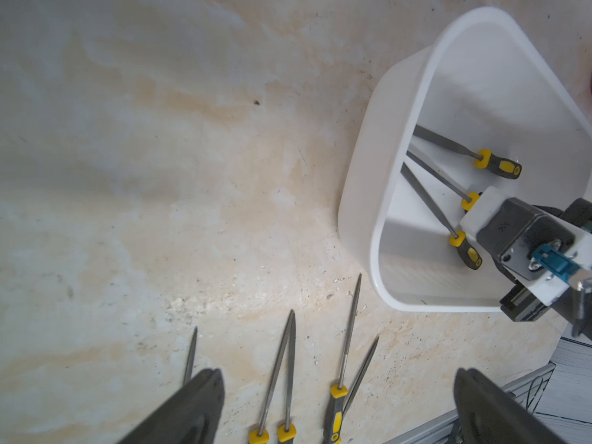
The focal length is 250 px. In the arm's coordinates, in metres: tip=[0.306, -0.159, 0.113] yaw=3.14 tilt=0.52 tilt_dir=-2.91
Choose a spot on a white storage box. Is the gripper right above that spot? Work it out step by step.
White storage box: pixel (477, 87)
Where the gripper would land: (260, 262)
Gap right in the image ≈ 0.165 m
Gap up in the image ≈ 0.109 m
Image right, in the arm's axes = (cos(yaw), sin(yaw)) = (cos(3.14), sin(3.14)) = (-1.000, 0.002)
Image up, in the arm's axes = (-sin(yaw), cos(yaw)) = (-0.002, -1.000)
Move = gap right · image right + gap up · image up = 0.165 · (-1.000, 0.002) + 0.109 · (-0.002, -1.000) = (-0.165, -0.109) m
Goal = tip + move = (0.306, -0.159) + (-0.165, -0.109) = (0.141, -0.268) m
Distance to move = √((-0.165)² + (-0.109)²) = 0.198 m
Lined up (within 0.02 m)? 0.198 ≥ 0.02, so no
